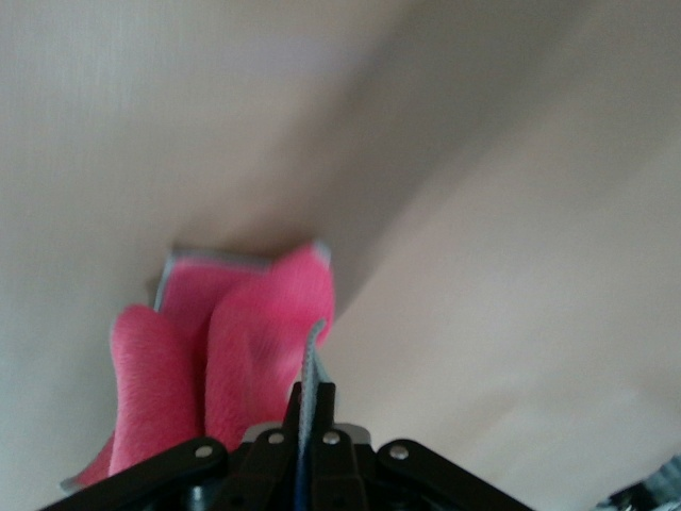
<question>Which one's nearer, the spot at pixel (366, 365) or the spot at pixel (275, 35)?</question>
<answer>The spot at pixel (275, 35)</answer>
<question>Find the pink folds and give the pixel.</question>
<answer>(246, 340)</answer>
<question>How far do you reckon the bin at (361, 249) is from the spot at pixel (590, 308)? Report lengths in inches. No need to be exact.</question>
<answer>I can't find the bin in this picture.</answer>
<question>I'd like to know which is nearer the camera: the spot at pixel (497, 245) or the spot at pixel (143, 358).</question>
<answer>The spot at pixel (143, 358)</answer>
